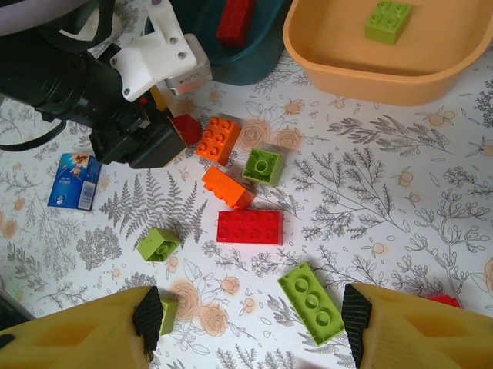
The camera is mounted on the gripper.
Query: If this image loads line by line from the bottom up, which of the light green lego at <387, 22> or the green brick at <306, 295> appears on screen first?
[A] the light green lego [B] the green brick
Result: B
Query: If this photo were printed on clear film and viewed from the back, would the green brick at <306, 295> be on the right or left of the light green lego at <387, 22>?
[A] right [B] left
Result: A
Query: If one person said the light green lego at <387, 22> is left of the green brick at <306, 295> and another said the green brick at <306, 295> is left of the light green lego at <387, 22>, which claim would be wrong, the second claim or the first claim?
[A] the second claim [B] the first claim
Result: B
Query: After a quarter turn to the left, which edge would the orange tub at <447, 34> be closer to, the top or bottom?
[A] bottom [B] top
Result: B
